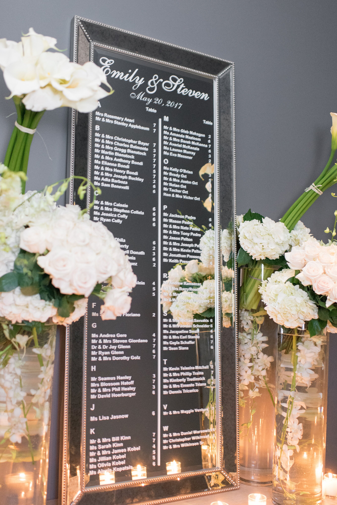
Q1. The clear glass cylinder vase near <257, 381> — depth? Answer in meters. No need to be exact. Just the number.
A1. 1.45

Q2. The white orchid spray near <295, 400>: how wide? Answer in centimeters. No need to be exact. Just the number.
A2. 9

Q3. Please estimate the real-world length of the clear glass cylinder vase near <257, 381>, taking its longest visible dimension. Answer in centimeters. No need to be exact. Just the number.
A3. 50

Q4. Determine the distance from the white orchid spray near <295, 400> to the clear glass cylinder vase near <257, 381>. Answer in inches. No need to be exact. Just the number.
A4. 5

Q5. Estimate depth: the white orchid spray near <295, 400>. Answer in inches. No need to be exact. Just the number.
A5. 53

